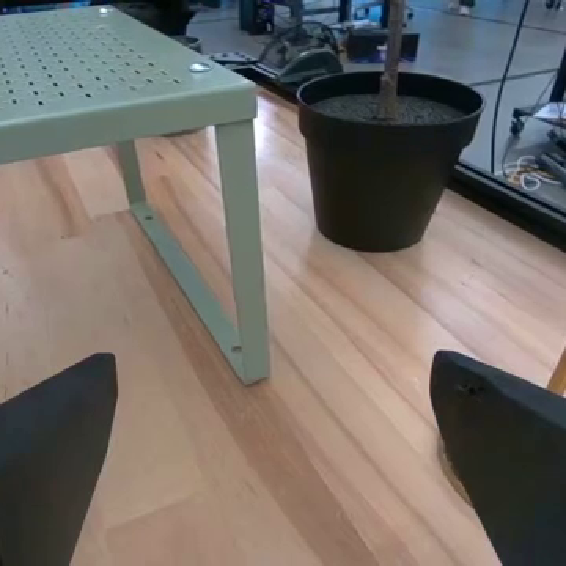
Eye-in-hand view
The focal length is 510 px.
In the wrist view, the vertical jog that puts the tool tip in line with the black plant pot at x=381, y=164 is 0.017 m up.
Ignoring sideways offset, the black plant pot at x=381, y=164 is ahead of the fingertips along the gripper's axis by 0.220 m.
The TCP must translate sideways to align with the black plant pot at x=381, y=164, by 0.082 m to the right.
